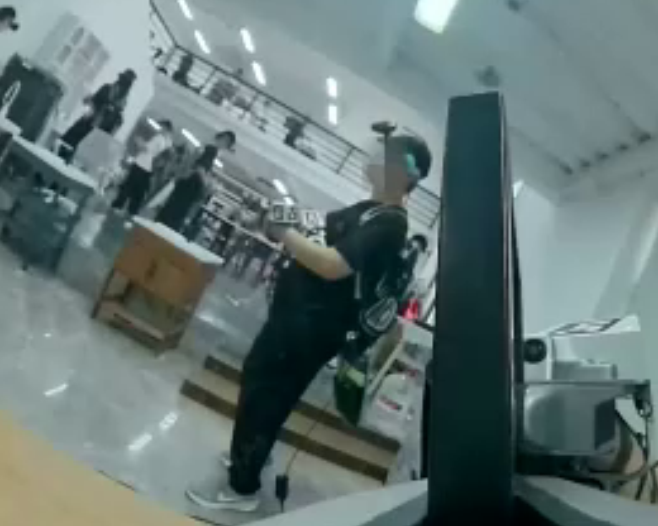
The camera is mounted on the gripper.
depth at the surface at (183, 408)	7 feet
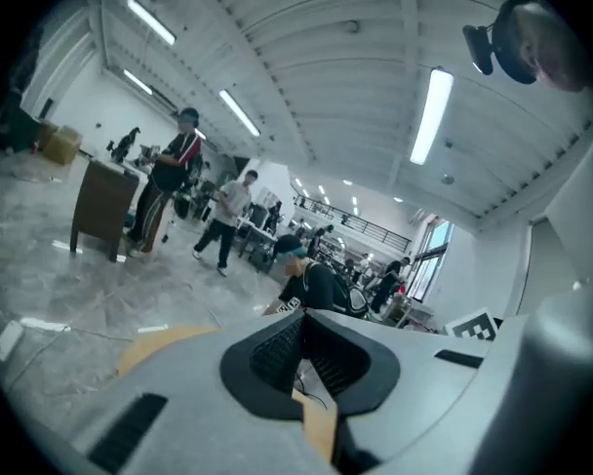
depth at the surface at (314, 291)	3 feet
